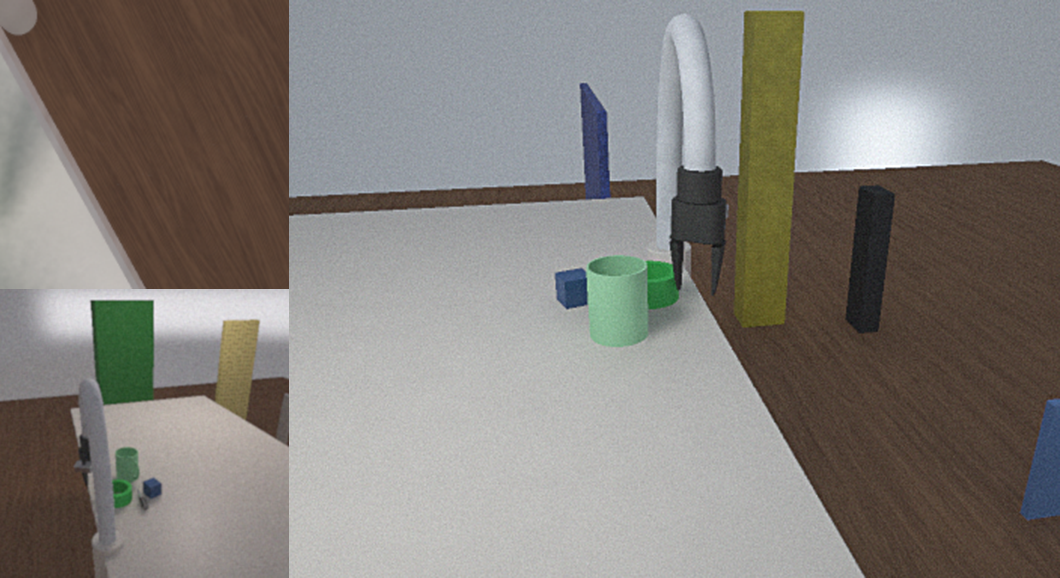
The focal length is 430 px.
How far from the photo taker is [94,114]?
1037 mm

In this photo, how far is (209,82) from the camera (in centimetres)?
107.3

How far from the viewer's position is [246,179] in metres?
1.122

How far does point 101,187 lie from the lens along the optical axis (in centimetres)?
106.4

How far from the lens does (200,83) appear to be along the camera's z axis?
1070 millimetres

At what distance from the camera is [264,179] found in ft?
3.704

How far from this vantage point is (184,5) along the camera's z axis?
104.0 centimetres

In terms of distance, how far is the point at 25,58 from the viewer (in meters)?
0.993
